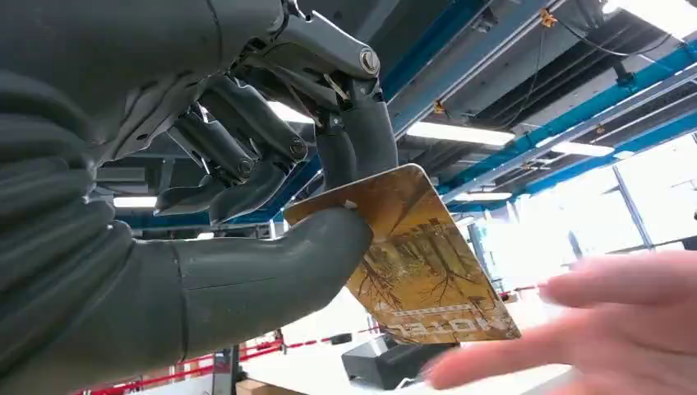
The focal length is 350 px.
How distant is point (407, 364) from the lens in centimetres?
44.8

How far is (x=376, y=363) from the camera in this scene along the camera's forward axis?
451mm

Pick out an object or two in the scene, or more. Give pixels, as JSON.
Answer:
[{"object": "gold card", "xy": [419, 263]}]
